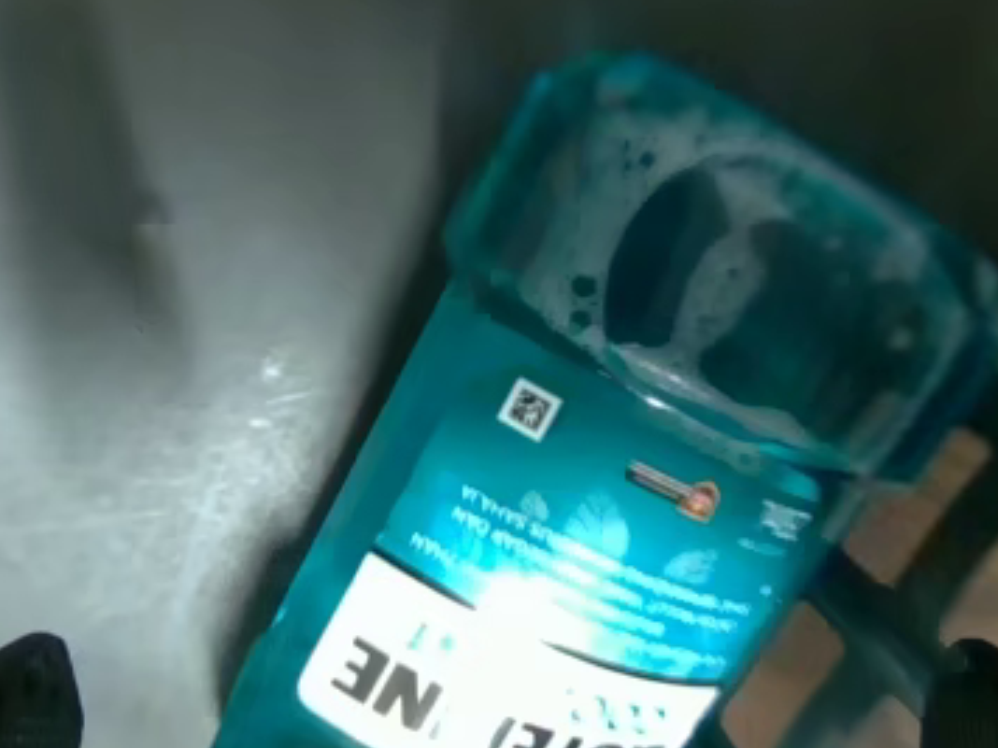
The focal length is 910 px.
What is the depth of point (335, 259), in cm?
13.3
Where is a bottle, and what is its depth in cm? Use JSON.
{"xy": [705, 357], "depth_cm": 10.8}
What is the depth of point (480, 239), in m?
0.114
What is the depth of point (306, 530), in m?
0.146
